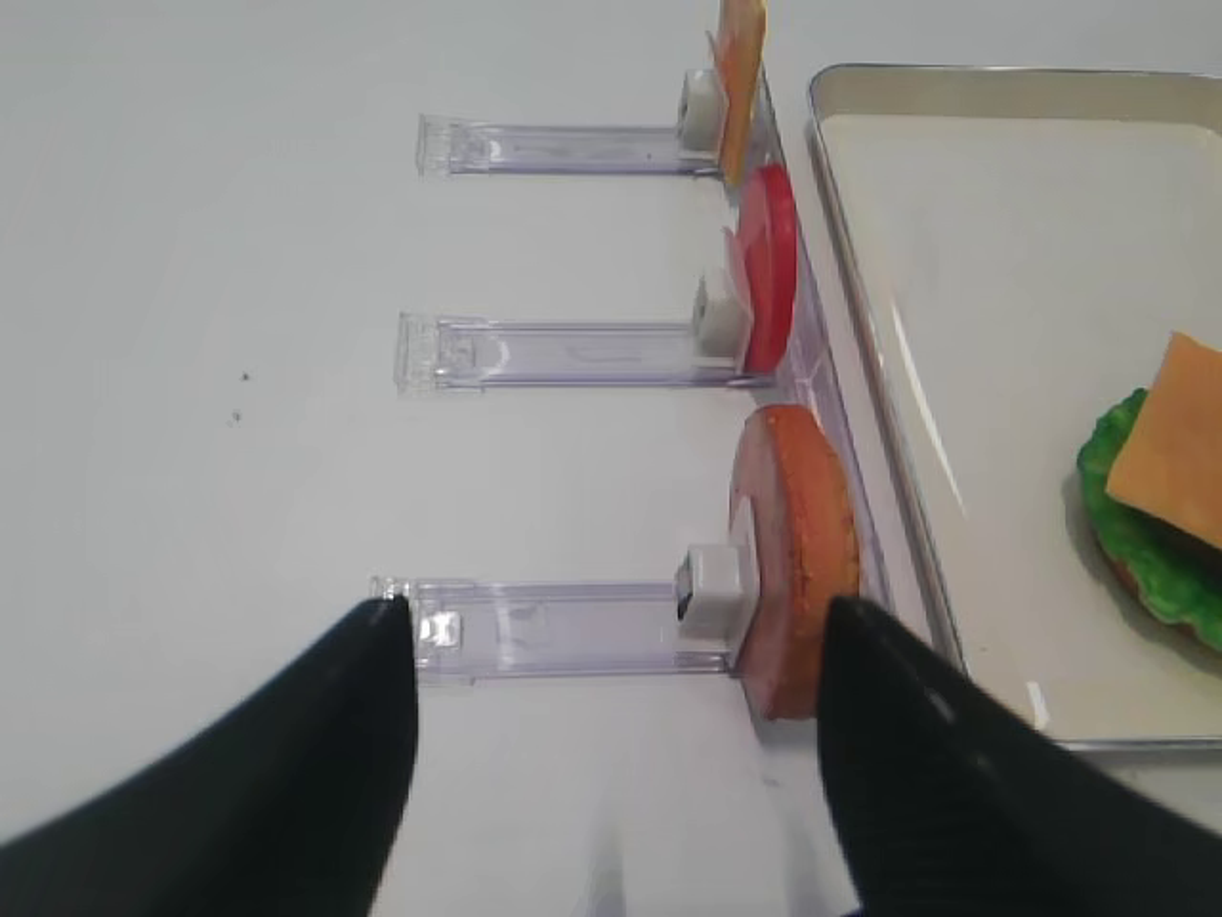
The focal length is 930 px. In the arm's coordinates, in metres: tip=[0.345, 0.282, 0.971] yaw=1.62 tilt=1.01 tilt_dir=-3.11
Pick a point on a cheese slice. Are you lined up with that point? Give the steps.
Cheese slice: pixel (1165, 476)
Going straight down, the gripper lands at: (599, 906)
Offset right in the picture ≈ 0.197 m
Offset up in the picture ≈ 0.126 m
Picture right, in the arm's axes = (cos(yaw), sin(yaw)) = (cos(1.62), sin(1.62)) = (-0.049, 0.999)
Picture up, in the arm's axes = (-sin(yaw), cos(yaw)) = (-0.999, -0.049)
Move = offset right × picture right + offset up × picture up = 0.197 × (-0.049, 0.999) + 0.126 × (-0.999, -0.049) = (-0.136, 0.191) m
Goal = tip + move = (0.345, 0.282) + (-0.136, 0.191) = (0.209, 0.473) m
Length of the move = √((-0.136)² + 0.191²) = 0.234 m
Lined up (within 0.02 m)? 0.234 ≥ 0.02, so no
